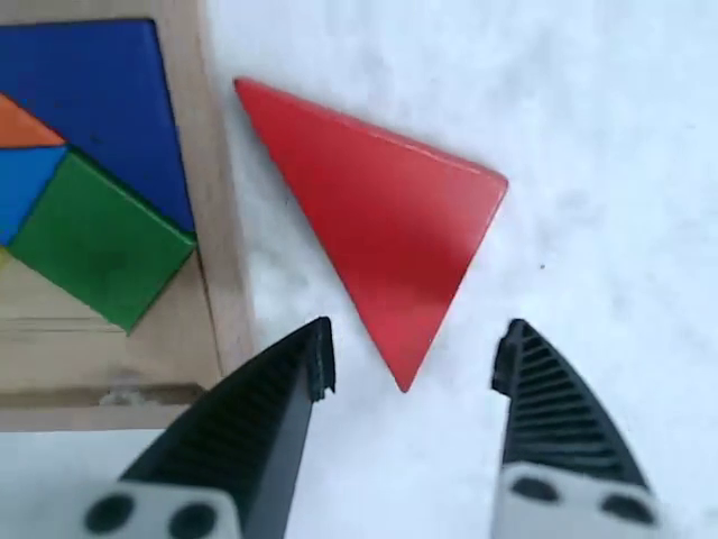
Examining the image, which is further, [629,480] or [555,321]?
[555,321]

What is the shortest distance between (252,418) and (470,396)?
85 millimetres

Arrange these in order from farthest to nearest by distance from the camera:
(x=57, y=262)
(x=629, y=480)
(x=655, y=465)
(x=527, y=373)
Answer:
(x=655, y=465), (x=57, y=262), (x=527, y=373), (x=629, y=480)

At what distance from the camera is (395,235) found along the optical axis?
13.1 cm

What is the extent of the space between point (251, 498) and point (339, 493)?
10.9cm

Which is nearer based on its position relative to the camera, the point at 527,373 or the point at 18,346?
the point at 527,373

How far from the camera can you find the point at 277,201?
0.135 m

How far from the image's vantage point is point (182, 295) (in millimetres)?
140

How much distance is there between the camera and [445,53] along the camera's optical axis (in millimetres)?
119

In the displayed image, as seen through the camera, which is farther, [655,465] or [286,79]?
[655,465]

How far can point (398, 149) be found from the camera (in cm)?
12.2

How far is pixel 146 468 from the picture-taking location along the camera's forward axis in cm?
8.3

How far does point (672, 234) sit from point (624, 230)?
0.013 m

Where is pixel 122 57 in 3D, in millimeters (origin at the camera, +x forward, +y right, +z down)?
(113, -55, -47)

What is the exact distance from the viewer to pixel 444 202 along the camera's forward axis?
0.127 m

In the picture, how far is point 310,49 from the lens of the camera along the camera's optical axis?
119 mm

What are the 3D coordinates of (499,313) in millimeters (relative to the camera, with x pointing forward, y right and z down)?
(148, 37, 13)

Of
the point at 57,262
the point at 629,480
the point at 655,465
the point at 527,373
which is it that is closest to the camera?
the point at 629,480

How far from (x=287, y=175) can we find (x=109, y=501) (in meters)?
0.079

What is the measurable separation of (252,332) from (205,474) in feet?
0.228

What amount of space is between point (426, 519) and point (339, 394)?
0.203 feet

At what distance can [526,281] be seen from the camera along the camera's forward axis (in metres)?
0.144

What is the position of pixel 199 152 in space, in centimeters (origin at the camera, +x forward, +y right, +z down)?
(12.1, -4.1, -2.8)
